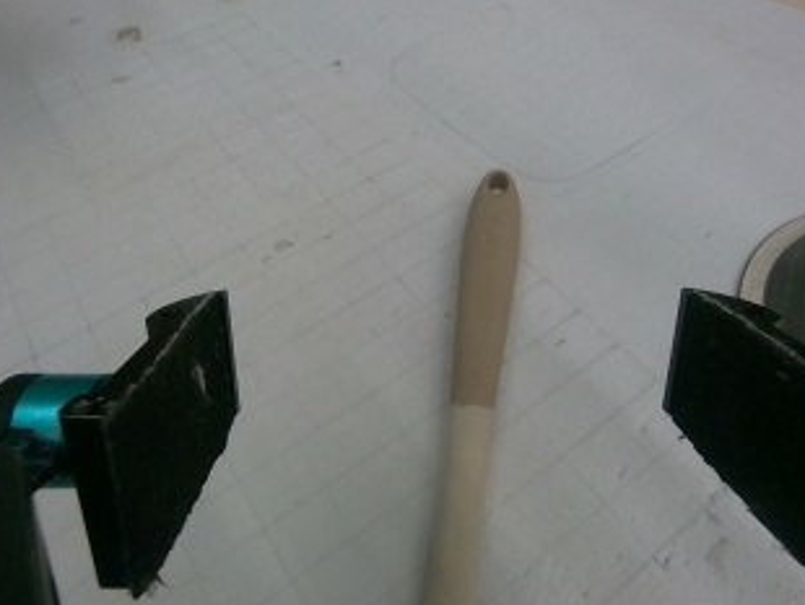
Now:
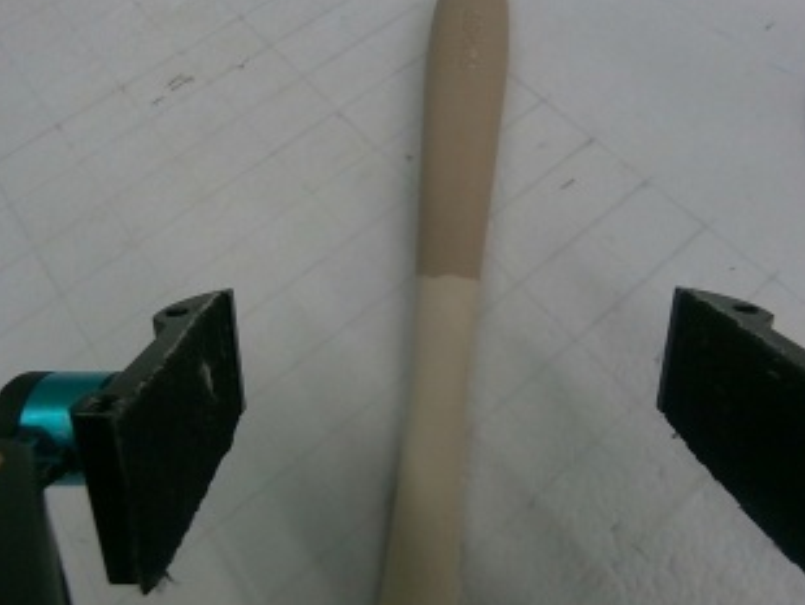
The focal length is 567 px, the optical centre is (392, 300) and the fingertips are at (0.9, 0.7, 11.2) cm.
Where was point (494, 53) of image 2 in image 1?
[511, 245]
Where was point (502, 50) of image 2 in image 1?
[516, 242]
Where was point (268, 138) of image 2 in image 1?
[346, 293]
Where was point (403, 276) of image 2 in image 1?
[441, 403]
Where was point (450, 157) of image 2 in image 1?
[477, 318]
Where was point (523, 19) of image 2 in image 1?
[532, 217]
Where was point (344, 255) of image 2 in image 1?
[399, 384]
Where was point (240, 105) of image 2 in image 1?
[326, 266]
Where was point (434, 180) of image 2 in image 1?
[465, 331]
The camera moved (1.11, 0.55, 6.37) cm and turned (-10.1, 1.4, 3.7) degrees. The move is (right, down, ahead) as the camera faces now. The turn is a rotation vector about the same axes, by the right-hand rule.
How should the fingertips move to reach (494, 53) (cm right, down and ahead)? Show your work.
In image 1: (511, 245)
Lens distortion: small
Without the rotation = (511, 245) rotated by (10.1, -1.4, -3.7) degrees = (493, 134)
Parallax in y = 134 - 53 = 81 px
Pixels from centre = 134 - 300 = -166 px
Depth = (focal length * move down - pixels from centre * move ahead) / parallax = (567 * 0.55 - (-166) * 6.37) / 81 = (311.85 - (-1057.42)) / 81 = 1369.27 / 81 = 16.9 cm
Right of the camera = (x - centre x) * depth / focal length = (494 - 392) * 16.9 / 567 = 3.0 cm
Down from the camera = (y - centre y) * depth / focal length = (53 - 300) * 16.9 / 567 = -7.4 cm
From the fingertips = (right, down, depth) - fingertips = (3.0, -7.4, 16.9) - (0.9, 0.7, 11.2) = (2.1, -8.1, 5.7) cm
Would the fingertips close on that exact spot? no
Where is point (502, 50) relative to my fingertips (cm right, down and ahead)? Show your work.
In image 1: (516, 242)
Lens distortion: small
Without the rotation = (516, 242) rotated by (10.1, -1.4, -3.7) degrees = (498, 131)
Parallax in y = 131 - 50 = 81 px
Pixels from centre = 131 - 300 = -169 px
Depth = (focal length * move down - pixels from centre * move ahead) / parallax = (567 * 0.55 - (-169) * 6.37) / 81 = (311.85 - (-1076.53)) / 81 = 1388.38 / 81 = 17.1 cm
Right of the camera = (x - centre x) * depth / focal length = (502 - 392) * 17.1 / 567 = 3.3 cm
Down from the camera = (y - centre y) * depth / focal length = (50 - 300) * 17.1 / 567 = -7.5 cm
From the fingertips = (right, down, depth) - fingertips = (3.3, -7.5, 17.1) - (0.9, 0.7, 11.2) = (2.4, -8.2, 5.9) cm
Would the fingertips close on that exact spot? no
